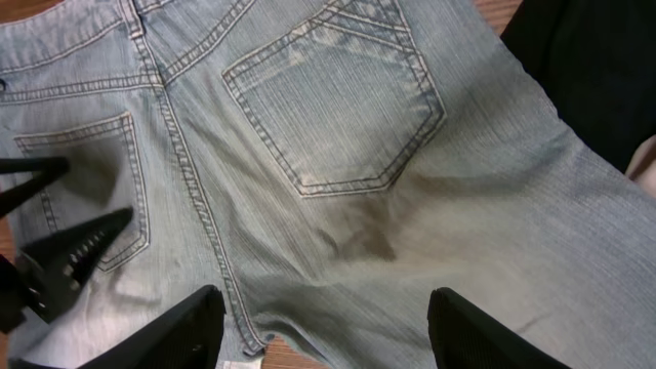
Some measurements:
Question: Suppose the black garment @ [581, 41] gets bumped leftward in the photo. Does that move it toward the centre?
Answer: Yes.

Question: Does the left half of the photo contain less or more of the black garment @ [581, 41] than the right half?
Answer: Less.

